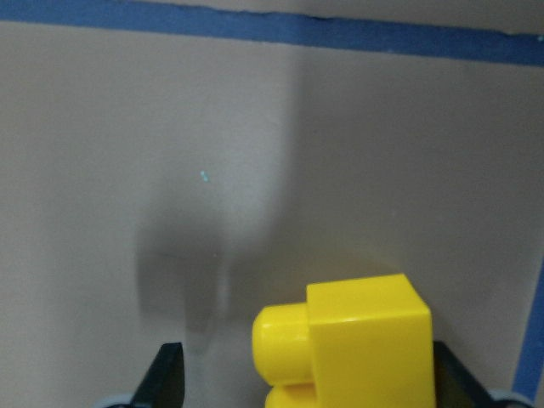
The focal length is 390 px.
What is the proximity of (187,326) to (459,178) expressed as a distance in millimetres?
121

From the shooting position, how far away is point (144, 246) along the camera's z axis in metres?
0.156

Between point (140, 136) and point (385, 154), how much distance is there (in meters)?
0.091

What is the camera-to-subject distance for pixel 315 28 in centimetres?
13.7

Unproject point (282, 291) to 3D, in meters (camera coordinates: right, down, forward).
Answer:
(0.003, 0.034, 0.157)

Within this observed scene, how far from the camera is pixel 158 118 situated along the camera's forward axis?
0.477 feet

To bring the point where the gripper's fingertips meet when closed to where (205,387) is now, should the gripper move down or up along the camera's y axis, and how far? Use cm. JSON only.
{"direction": "down", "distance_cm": 1.9}

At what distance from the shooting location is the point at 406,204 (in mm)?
148

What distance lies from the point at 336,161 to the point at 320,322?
0.191 ft

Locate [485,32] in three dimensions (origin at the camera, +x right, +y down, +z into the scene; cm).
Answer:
(7.3, -5.9, 13.5)

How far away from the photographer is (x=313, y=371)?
0.424 feet

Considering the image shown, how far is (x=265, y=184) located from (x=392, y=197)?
48 millimetres

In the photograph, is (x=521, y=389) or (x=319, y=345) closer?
(x=319, y=345)

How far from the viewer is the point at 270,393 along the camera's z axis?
147 mm

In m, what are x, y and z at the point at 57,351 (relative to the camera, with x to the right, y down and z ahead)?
(-0.092, 0.062, 0.166)

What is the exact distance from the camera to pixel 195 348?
16.3 centimetres

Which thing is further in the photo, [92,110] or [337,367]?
[92,110]

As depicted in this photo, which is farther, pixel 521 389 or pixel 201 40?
pixel 521 389

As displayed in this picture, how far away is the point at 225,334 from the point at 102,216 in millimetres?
68

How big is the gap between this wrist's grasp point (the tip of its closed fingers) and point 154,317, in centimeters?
6.3

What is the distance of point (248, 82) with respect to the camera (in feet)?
0.463

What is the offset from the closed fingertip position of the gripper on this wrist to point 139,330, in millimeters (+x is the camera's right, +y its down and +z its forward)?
(-68, -6, 3)

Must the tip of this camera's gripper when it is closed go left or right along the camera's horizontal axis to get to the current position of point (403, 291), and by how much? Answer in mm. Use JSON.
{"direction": "right", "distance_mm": 32}

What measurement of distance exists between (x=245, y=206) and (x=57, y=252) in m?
0.079

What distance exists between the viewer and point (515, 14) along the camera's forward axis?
13.3 centimetres
